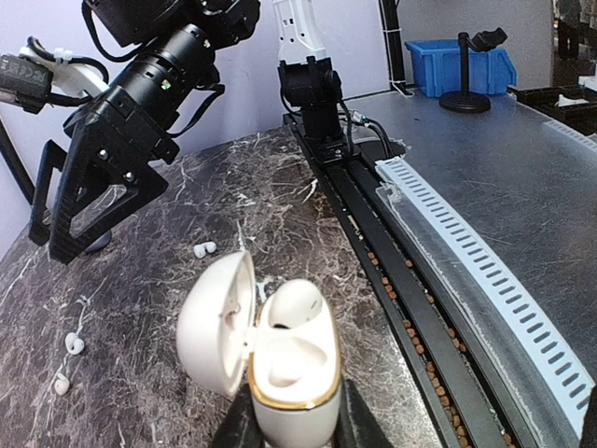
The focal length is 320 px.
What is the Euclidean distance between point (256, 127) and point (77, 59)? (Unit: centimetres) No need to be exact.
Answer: 60 centimetres
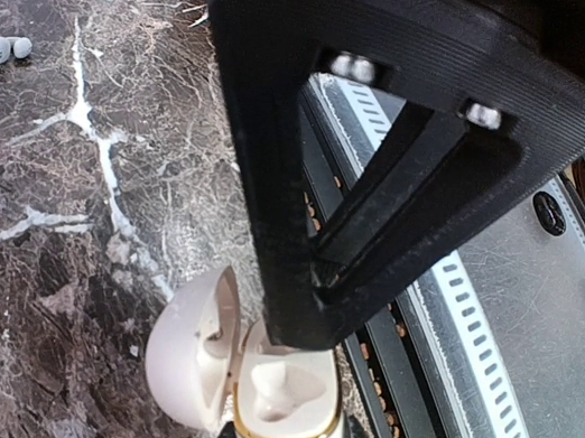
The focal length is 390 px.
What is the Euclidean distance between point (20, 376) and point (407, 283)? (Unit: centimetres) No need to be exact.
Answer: 14 centimetres
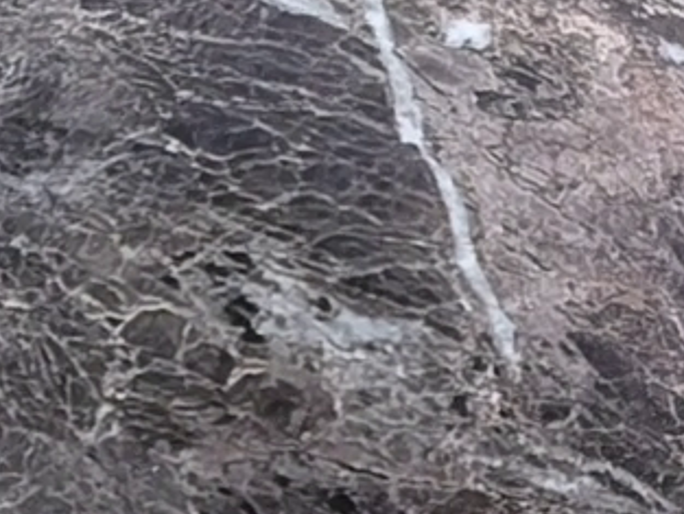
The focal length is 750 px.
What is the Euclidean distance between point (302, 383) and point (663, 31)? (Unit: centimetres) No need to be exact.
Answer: 10 centimetres
